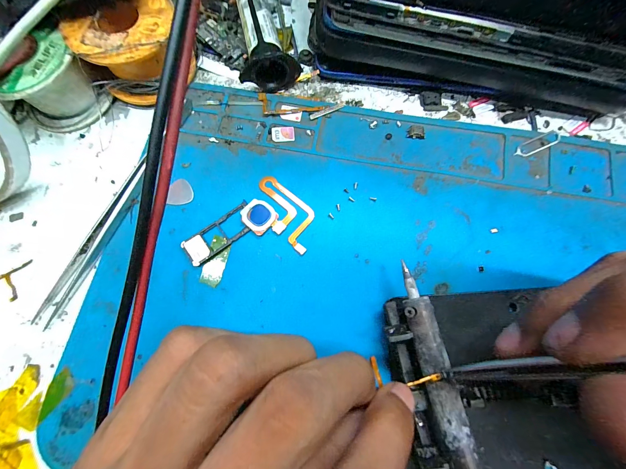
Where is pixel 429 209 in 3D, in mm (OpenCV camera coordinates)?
(60, -13, 140)

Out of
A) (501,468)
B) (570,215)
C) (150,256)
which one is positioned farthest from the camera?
(570,215)

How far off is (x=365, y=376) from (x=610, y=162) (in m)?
0.178

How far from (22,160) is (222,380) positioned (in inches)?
5.96

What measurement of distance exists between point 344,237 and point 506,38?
11.1 centimetres

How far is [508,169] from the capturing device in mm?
144

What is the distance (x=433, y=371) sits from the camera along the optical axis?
102 millimetres

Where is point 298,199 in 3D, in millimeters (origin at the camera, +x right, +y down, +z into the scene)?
(-8, -18, 141)

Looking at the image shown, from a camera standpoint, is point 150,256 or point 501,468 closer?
point 150,256

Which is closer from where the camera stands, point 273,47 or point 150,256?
point 150,256

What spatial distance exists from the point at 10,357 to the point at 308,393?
152mm

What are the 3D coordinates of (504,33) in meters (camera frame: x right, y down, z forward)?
(0.082, -0.086, 0.115)

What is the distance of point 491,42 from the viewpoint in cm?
11.9

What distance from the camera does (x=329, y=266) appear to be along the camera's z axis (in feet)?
0.439

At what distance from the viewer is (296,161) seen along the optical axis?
0.147 metres

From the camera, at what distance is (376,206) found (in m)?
0.140

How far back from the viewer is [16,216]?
14.1 cm

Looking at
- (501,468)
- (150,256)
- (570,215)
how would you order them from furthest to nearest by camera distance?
(570,215) → (501,468) → (150,256)

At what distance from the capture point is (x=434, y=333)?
0.348 ft

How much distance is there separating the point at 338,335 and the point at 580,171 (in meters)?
0.154

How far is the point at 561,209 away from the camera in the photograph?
139 mm

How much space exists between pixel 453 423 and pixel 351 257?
0.245 ft

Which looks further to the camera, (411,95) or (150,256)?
(411,95)
